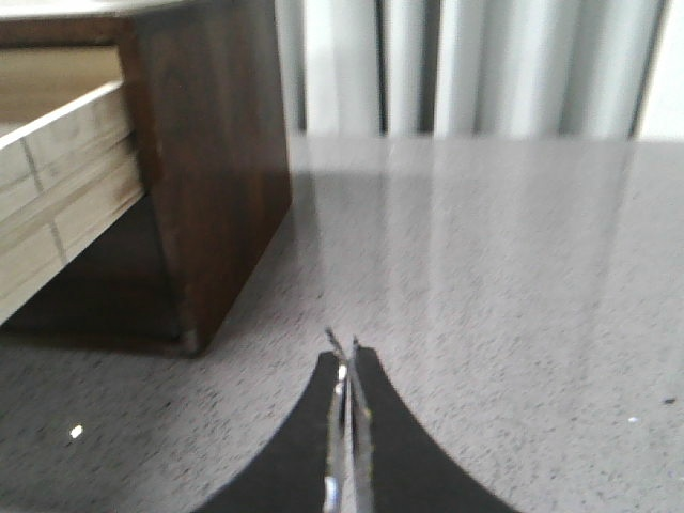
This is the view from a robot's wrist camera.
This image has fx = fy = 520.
| the spot at <454, 454> depth from viewpoint (millimetres) | 271 |
| distance between the spot at <521, 465> and the spot at <535, 130> (millimetres) | 556 |
| closer: the spot at <521, 465> or the spot at <655, 389> | spot at <521, 465> |
| camera-to-spot at <295, 298> distance (millimetres) | 404 |
| depth to the spot at <642, 278> (millimetres) | 406 |
| 3D distance between the spot at <295, 298> and the spot at <454, 454> (millimetres) | 176 |
| point-to-point distance the spot at <655, 389>–the spot at <642, 278> (millimetres) | 127 |
| the spot at <535, 130> camera range (millimetres) | 721 |
